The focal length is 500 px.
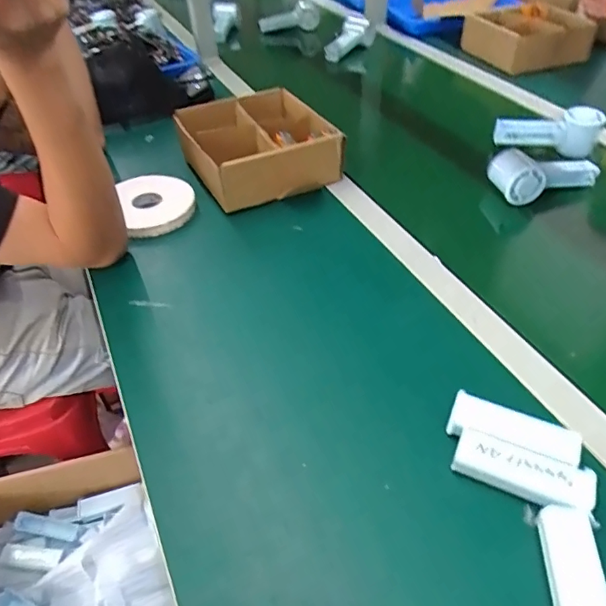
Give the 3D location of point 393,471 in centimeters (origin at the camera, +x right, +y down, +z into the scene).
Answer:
(7.7, 14.2, 42.4)

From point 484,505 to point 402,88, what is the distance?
4.080 feet

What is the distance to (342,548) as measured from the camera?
1.253 feet

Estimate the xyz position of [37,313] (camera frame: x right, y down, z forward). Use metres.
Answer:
(-0.415, 0.017, 0.787)

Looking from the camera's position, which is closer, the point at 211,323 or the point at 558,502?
the point at 558,502

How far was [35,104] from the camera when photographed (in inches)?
22.99

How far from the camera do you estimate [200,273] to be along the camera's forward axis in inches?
24.22

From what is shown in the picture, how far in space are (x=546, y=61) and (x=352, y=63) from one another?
417 mm

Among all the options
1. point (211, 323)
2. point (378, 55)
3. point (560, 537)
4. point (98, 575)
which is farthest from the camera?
point (378, 55)

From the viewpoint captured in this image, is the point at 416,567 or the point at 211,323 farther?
the point at 211,323

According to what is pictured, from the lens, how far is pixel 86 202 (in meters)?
0.561

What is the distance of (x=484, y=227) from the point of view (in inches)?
66.79

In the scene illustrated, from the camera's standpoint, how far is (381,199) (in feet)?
5.544

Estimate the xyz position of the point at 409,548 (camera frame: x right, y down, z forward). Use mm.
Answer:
(80, 184, 376)

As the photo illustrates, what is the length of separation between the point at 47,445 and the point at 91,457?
129 mm

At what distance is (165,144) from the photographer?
843 millimetres

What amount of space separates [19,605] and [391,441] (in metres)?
0.663

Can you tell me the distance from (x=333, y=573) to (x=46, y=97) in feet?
1.900

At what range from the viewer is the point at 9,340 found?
0.762 meters

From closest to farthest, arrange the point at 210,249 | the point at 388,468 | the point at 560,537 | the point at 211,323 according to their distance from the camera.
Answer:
the point at 560,537
the point at 388,468
the point at 211,323
the point at 210,249

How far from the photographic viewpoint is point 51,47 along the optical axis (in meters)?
0.455

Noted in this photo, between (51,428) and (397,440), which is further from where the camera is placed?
(51,428)

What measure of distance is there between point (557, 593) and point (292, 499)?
0.197 m
